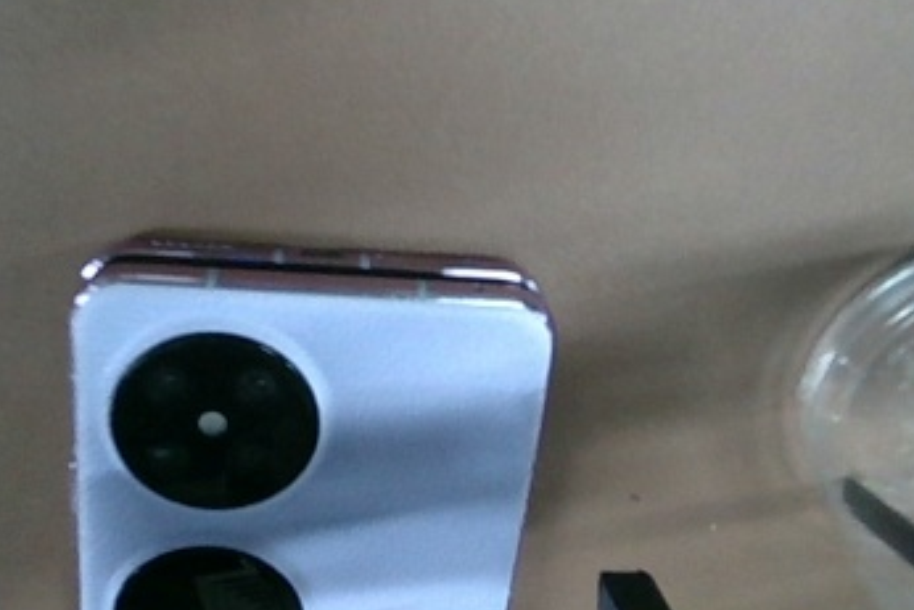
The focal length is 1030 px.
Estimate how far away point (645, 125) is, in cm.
16.1
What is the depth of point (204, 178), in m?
0.162
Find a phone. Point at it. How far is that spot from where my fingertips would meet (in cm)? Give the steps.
Where the fingertips would meet: pixel (298, 592), depth ≈ 16.4 cm
Phone: pixel (310, 421), depth ≈ 16.2 cm
Ahead = object depth - fingertip depth = 16.2 - 16.4 = -0.2 cm
Right of the fingertips ≈ 0.2 cm
Down from the fingertips ≈ -2.8 cm
Total distance = √(ahead² + right² + down²) = √((-0.2)² + 0.2² + (-2.8)²) = 2.8 cm
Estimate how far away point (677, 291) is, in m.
0.173
